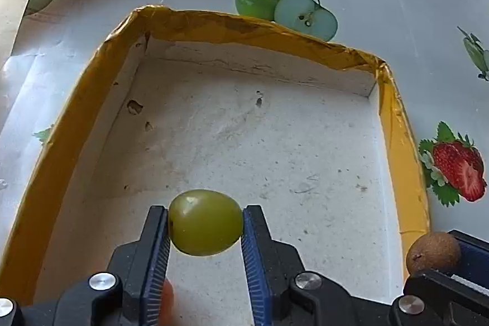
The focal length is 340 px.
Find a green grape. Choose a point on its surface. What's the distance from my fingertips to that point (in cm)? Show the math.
Where the fingertips would meet: pixel (202, 217), depth ≈ 13.1 cm
Green grape: pixel (204, 219), depth ≈ 11.1 cm
Forward = object depth − fingertip depth = 11.1 − 13.1 = -2.0 cm
Right of the fingertips ≈ 0.0 cm
Down from the fingertips ≈ -0.5 cm
Straight-line distance = √(forward² + right² + down²) = √((-2.0)² + 0.0² + (-0.5)²) = 2.1 cm
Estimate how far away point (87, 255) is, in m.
0.166
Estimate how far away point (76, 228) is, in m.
0.173
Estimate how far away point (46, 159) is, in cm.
14.8
